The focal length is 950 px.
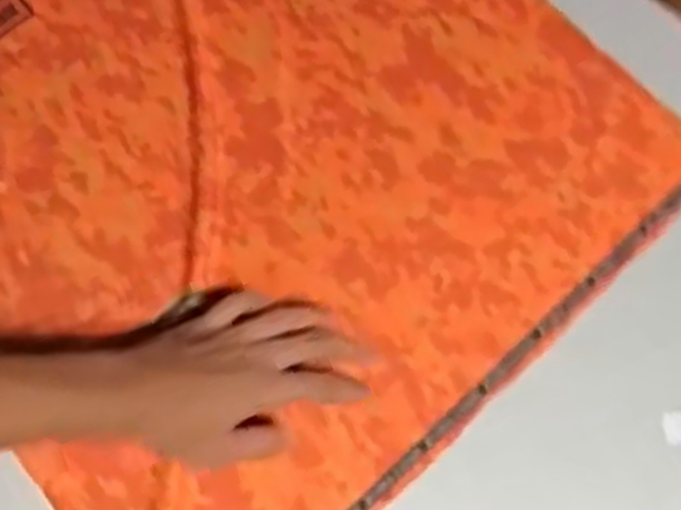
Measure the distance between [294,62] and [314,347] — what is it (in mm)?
228

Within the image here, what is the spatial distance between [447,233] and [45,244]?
0.910 ft

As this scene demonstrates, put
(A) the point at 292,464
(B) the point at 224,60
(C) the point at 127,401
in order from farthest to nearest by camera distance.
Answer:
(B) the point at 224,60
(A) the point at 292,464
(C) the point at 127,401

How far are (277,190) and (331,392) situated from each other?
0.164 meters

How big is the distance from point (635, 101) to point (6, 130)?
44.9 cm

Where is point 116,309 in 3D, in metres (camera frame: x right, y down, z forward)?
(-0.151, 0.037, 0.627)

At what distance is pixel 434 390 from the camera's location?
0.648m

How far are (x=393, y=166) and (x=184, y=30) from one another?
0.185 m

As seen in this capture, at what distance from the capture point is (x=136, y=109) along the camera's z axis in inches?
26.60

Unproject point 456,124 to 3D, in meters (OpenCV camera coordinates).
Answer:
(0.082, -0.095, 0.699)

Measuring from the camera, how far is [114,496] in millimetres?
597

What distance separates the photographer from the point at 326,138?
2.221 feet

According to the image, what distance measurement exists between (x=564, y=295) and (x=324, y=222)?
0.167m

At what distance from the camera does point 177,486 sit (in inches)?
23.72

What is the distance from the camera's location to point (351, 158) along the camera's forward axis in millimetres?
679

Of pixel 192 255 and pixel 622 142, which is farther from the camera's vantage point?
pixel 622 142

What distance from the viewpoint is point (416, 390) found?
2.124 feet

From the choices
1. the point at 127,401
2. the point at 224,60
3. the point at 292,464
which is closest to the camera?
the point at 127,401

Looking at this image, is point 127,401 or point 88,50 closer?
point 127,401

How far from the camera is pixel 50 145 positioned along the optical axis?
0.657 m

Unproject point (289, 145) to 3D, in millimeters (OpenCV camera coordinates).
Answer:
(-37, -79, 674)

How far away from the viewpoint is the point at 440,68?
2.309 feet
